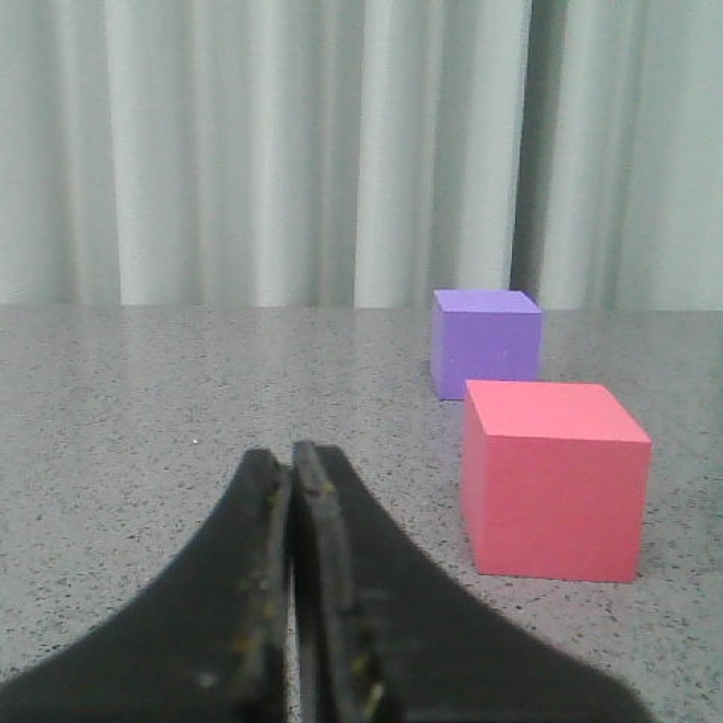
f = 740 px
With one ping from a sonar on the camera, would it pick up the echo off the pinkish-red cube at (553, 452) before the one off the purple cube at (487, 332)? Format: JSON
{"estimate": "yes"}
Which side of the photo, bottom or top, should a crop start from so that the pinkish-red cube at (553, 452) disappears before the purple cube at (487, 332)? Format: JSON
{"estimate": "bottom"}
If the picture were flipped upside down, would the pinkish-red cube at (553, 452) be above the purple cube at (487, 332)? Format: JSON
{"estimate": "yes"}
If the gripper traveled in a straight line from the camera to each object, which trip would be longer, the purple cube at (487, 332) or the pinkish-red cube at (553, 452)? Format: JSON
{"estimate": "the purple cube"}
